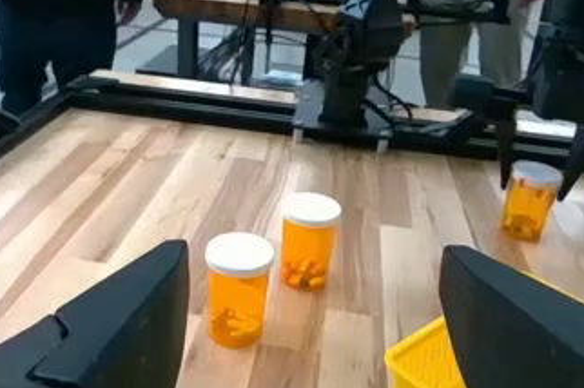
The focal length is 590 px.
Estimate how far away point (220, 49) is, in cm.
204.1
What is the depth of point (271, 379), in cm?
37.3
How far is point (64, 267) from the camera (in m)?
0.464
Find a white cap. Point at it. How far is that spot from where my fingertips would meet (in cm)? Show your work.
Where the fingertips would meet: at (325, 276), depth: about 11.0 cm
White cap: at (240, 252), depth: about 38.2 cm
Forward = object depth - fingertip depth = 38.2 - 11.0 = 27.2 cm
Right of the fingertips: about -3.0 cm
Down from the fingertips: about 3.2 cm
Total distance = sqrt(forward^2 + right^2 + down^2) = sqrt(27.2^2 + (-3.0)^2 + 3.2^2) = 27.6 cm
